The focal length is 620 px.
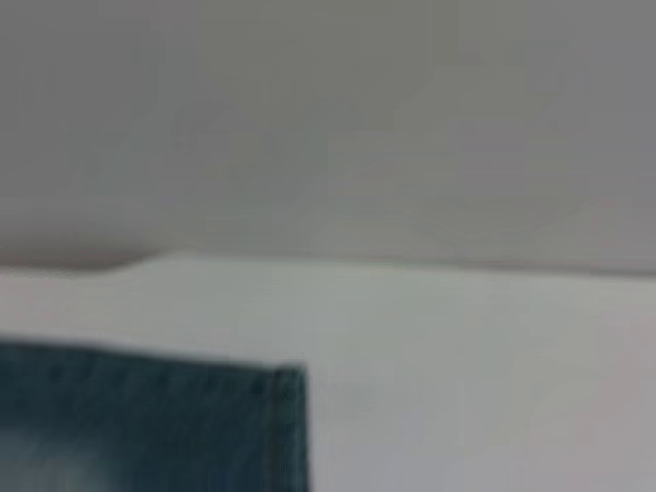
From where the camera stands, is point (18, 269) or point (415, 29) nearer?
point (415, 29)

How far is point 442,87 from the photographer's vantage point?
32.8 cm

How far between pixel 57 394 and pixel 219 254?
0.460ft

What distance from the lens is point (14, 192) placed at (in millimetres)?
402

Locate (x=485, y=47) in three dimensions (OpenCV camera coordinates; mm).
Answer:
(75, -100, 311)

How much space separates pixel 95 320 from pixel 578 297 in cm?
30.8

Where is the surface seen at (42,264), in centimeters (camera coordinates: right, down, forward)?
(-20.9, 1.2, 44.8)

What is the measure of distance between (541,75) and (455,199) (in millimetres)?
90

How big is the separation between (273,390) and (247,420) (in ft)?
0.073

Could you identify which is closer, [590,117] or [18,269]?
[590,117]

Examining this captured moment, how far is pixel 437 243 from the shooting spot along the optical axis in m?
0.410

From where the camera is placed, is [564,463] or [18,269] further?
[18,269]

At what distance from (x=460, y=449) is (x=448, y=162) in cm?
15.9

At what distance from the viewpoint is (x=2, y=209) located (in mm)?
413

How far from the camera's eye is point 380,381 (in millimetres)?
356

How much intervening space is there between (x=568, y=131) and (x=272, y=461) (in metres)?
0.235

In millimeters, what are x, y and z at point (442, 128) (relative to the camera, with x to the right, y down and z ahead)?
(60, -66, 346)

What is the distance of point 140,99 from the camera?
0.348 metres

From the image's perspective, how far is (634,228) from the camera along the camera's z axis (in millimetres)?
388

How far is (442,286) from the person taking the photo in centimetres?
41.3

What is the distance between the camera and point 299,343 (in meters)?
0.373
